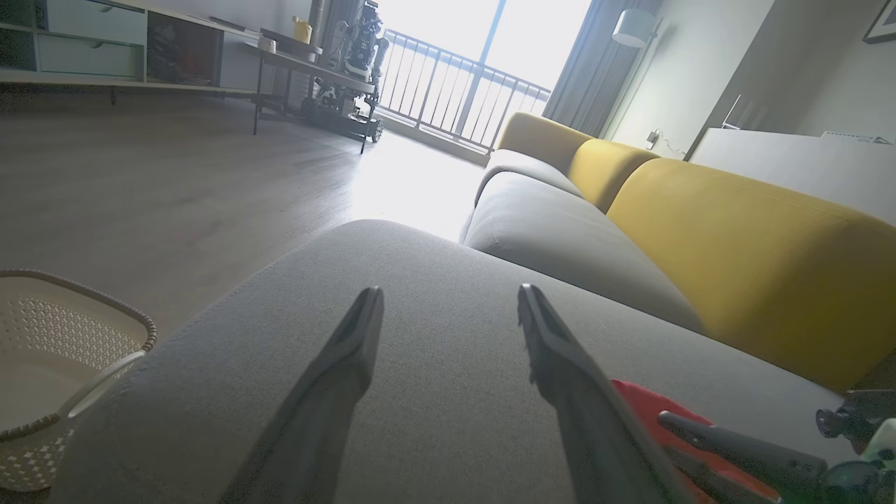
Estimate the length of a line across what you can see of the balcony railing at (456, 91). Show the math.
Real size ≈ 79.9 cm
Edge pixels: (440, 135), (469, 59)
Apparent size = √((469 - 440)² + (135 - 59)²) = 81 px
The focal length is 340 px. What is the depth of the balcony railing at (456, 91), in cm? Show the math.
Distance from the camera = focal length · real size / apparent size = 340 · 79.9 / 81 = 335.4 cm
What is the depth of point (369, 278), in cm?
39.6
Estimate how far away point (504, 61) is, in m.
3.396
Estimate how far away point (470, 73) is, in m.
3.460
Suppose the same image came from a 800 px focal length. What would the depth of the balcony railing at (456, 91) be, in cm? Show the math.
Distance from the camera = focal length · real size / apparent size = 800 · 79.9 / 81 = 789.1 cm
